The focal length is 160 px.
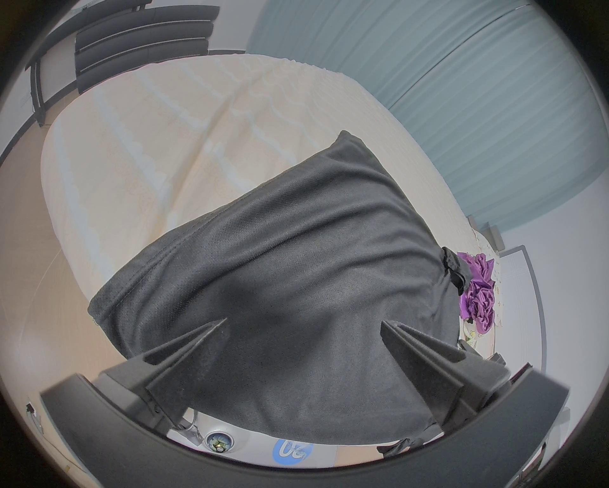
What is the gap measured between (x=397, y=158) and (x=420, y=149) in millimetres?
708

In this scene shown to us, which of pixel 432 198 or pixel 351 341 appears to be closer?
pixel 351 341

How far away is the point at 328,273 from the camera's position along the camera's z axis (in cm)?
15.7

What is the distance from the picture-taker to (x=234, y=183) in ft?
0.481

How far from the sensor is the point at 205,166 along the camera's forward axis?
134 mm

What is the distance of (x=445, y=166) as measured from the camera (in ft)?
3.603

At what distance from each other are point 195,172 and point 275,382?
19.0 centimetres

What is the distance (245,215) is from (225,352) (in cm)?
10.4

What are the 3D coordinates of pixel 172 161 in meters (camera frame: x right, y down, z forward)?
(-0.123, -0.077, 0.118)

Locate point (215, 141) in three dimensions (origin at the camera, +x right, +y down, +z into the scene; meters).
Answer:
(-0.095, -0.111, 0.148)

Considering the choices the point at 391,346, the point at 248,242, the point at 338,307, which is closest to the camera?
the point at 391,346

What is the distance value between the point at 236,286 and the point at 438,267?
15.88 inches

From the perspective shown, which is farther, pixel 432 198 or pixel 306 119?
pixel 432 198

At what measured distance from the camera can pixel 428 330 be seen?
0.701ft

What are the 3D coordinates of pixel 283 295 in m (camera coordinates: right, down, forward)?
(-0.016, 0.042, 0.128)

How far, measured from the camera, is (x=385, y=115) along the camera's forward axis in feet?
2.248

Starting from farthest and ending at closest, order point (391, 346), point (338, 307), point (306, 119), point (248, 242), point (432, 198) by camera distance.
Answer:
1. point (432, 198)
2. point (306, 119)
3. point (338, 307)
4. point (248, 242)
5. point (391, 346)

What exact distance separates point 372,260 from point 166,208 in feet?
0.720

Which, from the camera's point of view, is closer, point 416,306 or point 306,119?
point 416,306

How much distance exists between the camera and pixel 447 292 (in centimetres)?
29.9

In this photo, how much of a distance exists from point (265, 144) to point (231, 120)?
0.184ft

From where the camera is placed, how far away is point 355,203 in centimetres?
21.0

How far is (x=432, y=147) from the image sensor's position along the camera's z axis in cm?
106.5
